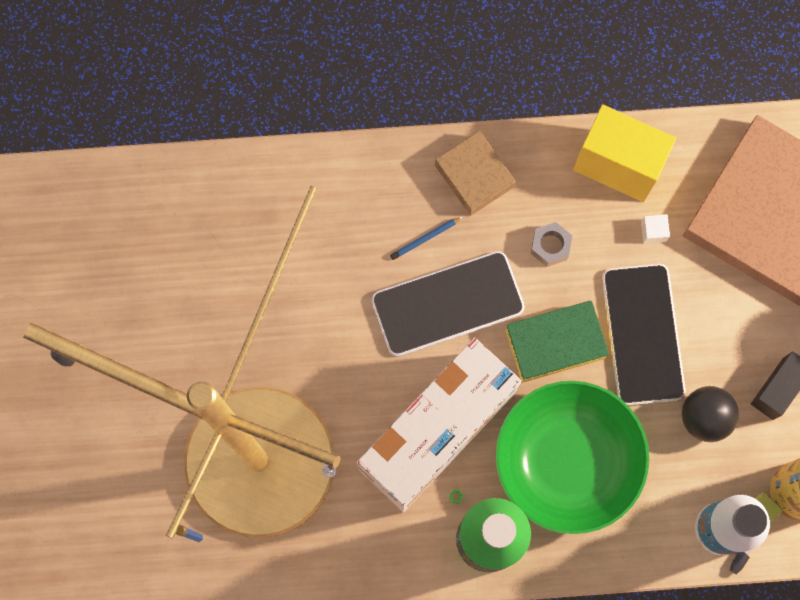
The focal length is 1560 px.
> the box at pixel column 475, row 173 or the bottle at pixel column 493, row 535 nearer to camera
The bottle
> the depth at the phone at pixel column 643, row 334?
1.60 m
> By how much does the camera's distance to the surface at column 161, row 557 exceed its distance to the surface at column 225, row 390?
0.36 m
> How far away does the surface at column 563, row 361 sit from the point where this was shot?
1.57 m
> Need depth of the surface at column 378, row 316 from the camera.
1.60 m
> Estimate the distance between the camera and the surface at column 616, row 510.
1.54 m
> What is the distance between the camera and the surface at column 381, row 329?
1.60 m
